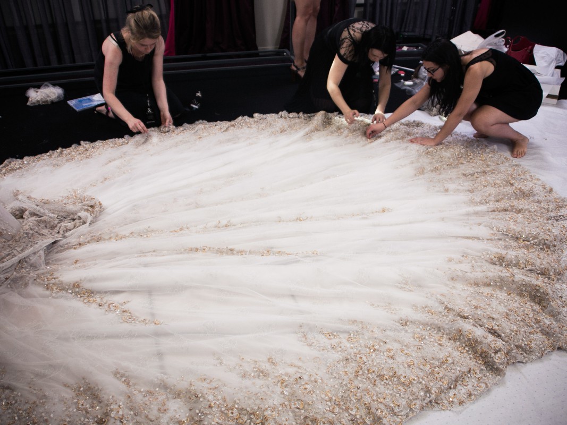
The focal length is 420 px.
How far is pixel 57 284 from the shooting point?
4.58 feet

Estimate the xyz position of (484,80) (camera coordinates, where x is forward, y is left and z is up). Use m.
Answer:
(2.32, -1.13, 0.74)

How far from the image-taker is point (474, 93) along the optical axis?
2.19 meters

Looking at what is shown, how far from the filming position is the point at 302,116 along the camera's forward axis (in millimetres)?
2740

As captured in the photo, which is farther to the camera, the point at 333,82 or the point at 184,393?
the point at 333,82

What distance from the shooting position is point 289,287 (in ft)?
4.61

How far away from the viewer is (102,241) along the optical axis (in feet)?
5.25

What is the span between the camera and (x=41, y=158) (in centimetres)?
236

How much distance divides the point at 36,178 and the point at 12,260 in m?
0.81

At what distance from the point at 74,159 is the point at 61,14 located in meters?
2.45

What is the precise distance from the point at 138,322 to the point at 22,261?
519mm

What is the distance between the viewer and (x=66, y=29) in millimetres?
4047

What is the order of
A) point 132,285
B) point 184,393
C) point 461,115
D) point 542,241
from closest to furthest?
point 184,393 → point 132,285 → point 542,241 → point 461,115

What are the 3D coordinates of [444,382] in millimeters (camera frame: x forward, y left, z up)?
(1212, -472, -500)

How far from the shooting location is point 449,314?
1.36 m

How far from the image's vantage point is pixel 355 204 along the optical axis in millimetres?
1846

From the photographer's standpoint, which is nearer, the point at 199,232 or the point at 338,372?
the point at 338,372

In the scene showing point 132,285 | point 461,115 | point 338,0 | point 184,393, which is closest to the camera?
point 184,393

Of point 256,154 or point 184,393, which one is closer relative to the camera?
point 184,393

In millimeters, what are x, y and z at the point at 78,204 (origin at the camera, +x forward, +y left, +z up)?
(1783, 866, 33)

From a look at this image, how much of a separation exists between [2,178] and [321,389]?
1.98 meters

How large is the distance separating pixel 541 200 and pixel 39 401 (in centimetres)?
211

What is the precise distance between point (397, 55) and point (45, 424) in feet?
14.1
